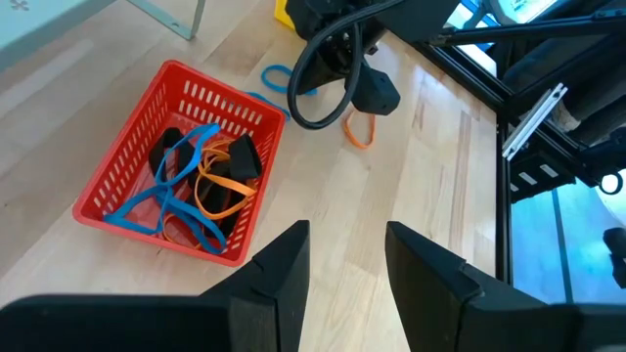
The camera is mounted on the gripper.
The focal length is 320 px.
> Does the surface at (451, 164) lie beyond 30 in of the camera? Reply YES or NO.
NO
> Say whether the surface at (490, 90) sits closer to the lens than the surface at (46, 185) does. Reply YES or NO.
NO
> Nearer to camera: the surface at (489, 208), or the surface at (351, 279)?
The surface at (351, 279)
